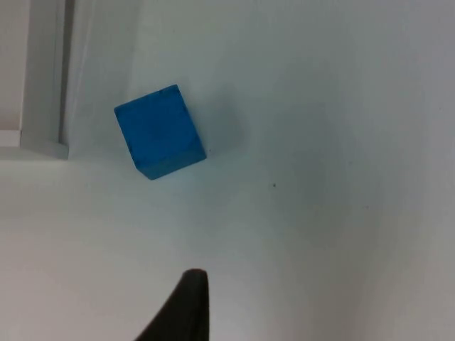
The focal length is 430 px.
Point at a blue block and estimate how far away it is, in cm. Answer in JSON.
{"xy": [161, 138], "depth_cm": 30.7}
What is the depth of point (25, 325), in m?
0.337
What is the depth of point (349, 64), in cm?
36.7
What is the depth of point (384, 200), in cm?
34.3
